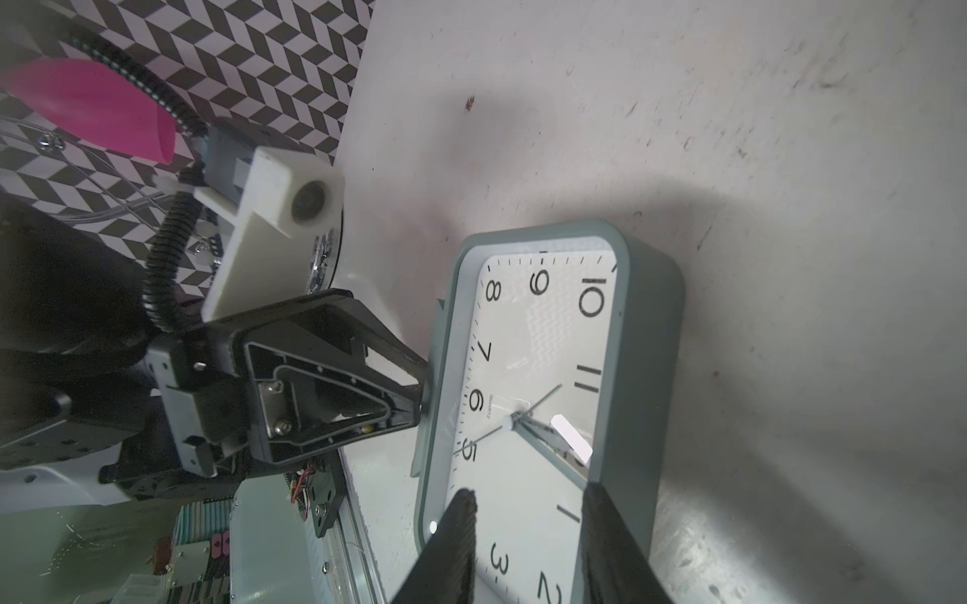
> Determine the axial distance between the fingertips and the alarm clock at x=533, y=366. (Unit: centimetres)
5.6 centimetres
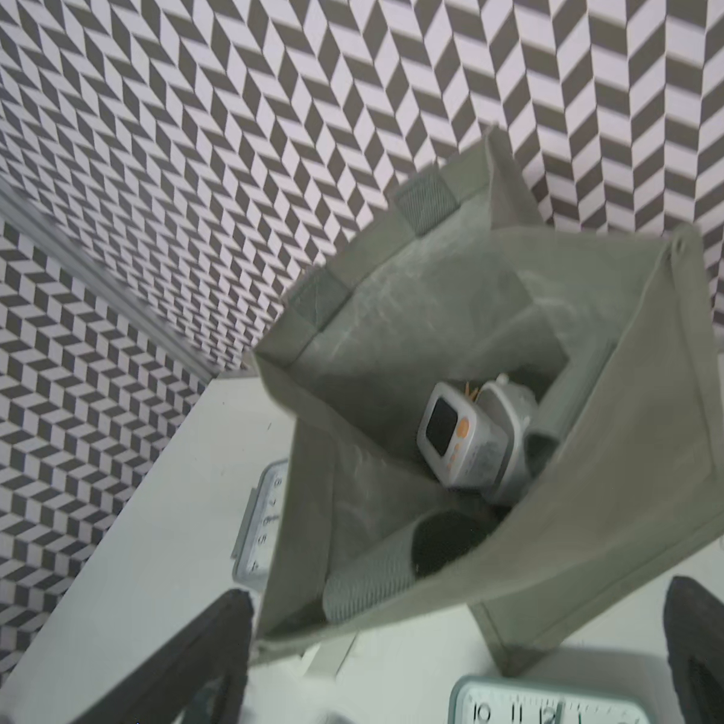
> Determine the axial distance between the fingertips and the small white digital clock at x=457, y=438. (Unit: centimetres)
21.9 centimetres
